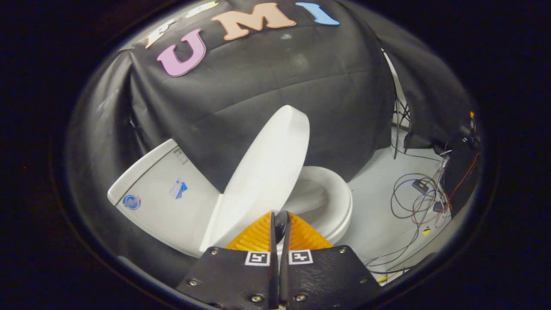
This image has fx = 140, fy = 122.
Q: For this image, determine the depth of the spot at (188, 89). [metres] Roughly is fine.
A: 0.53 m
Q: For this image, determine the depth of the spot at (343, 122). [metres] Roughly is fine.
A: 0.64 m
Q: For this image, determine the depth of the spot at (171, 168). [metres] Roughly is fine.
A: 0.37 m
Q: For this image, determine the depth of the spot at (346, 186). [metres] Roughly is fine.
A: 0.36 m
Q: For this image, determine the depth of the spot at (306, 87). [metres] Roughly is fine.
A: 0.55 m
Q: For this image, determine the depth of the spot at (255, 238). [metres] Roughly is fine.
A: 0.09 m
